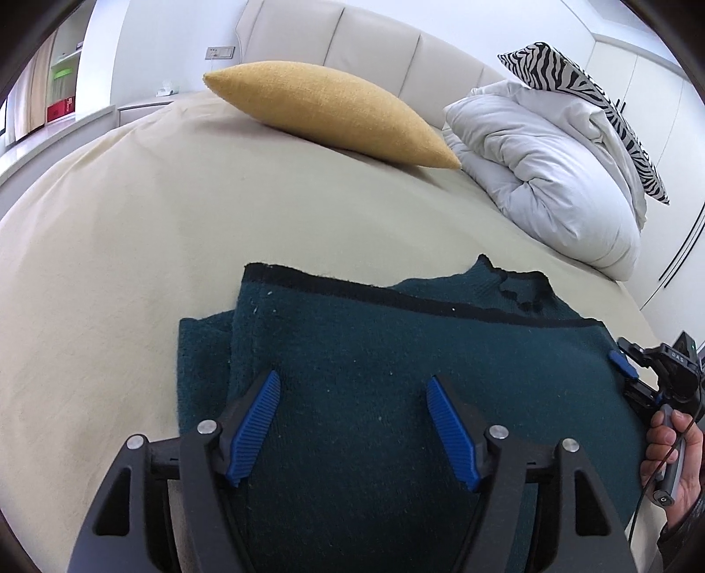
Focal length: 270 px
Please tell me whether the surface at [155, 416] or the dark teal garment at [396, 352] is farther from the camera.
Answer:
the dark teal garment at [396, 352]
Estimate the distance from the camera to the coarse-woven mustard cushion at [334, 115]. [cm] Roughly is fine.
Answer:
30 cm
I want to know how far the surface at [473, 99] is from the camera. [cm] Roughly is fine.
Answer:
47 cm
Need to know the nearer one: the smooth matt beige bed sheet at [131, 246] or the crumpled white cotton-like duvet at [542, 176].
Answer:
the smooth matt beige bed sheet
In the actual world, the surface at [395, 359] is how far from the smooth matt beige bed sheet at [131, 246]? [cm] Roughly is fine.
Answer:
17 cm
